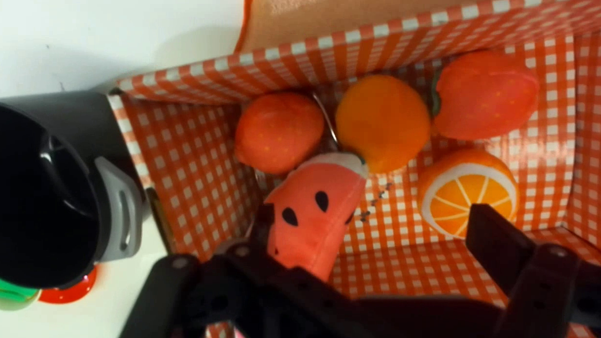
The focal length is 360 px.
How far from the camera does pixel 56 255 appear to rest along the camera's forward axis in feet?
0.783

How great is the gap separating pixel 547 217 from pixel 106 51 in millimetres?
326

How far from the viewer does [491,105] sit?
0.183 meters

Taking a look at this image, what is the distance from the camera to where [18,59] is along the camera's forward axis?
256 mm

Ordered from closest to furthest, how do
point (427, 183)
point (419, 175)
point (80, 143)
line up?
point (80, 143) → point (427, 183) → point (419, 175)

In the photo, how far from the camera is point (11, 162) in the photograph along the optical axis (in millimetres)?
247

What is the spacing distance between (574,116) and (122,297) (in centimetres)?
37.4

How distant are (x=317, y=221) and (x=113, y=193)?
4.43 inches

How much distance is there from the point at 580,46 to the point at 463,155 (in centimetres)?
9.1

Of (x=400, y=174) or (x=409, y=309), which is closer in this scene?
(x=409, y=309)

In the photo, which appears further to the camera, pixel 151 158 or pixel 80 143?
pixel 80 143

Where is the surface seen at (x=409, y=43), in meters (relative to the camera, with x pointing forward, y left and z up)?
(0.156, -0.048, 0.054)

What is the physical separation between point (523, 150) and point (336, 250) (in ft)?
0.451

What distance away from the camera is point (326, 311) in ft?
0.272

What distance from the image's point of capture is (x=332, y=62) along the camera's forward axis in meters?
0.166

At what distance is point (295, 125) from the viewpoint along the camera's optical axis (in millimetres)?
198

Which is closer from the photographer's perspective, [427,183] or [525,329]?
[525,329]

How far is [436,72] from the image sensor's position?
0.670ft

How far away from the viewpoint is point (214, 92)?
17.6 cm

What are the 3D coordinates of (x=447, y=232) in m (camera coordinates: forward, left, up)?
(0.219, -0.091, -0.039)

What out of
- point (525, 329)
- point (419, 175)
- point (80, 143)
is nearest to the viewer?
point (525, 329)

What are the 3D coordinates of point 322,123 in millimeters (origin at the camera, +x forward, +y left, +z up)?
(218, -14, 28)

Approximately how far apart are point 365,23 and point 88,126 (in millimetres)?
176
